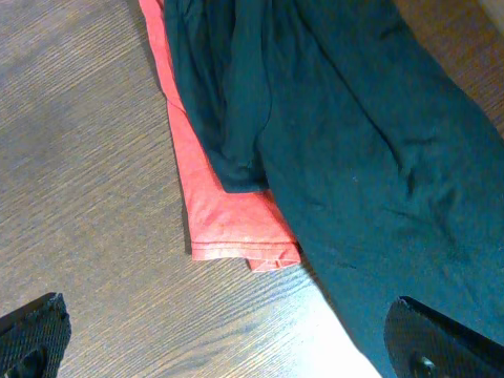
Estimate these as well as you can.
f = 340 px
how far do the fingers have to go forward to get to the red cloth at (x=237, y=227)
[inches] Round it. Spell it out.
seven inches
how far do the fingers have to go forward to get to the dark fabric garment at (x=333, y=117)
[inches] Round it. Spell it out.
nine inches
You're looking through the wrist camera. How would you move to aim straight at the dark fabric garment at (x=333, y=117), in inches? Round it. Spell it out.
three inches right; zero inches up
